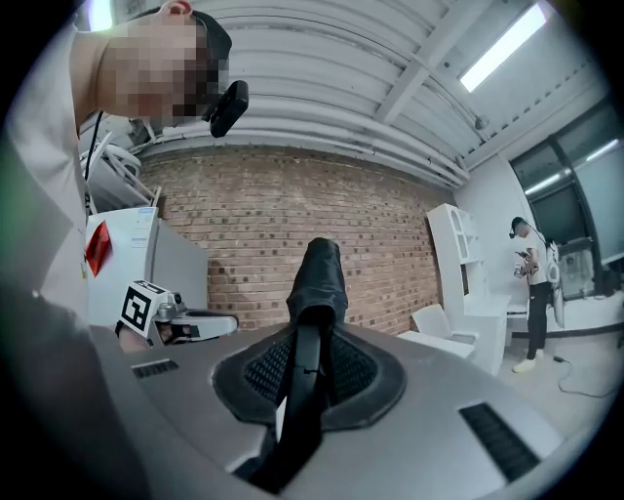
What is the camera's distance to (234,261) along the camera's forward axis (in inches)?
36.31

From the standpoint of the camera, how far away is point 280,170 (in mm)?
1182

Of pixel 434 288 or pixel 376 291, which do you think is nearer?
pixel 376 291

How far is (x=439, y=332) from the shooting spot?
3.391 ft

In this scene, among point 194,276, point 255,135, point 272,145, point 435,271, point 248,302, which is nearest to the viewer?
point 194,276

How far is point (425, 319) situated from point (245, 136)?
2.408 meters

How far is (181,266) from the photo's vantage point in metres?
0.512

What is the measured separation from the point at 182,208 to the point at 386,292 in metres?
1.786

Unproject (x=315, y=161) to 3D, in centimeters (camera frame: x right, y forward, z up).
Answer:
(1.8, 130.3, 81.4)

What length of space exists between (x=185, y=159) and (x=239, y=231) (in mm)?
968

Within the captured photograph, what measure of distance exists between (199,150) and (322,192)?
4.114 feet

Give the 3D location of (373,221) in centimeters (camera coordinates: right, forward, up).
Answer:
(55.6, 129.5, 23.5)

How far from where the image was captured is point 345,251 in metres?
1.145

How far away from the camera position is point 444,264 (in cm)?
126.4

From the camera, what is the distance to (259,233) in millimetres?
1010

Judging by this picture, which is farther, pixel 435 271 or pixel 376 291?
pixel 435 271

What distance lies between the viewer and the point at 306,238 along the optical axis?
1088 millimetres
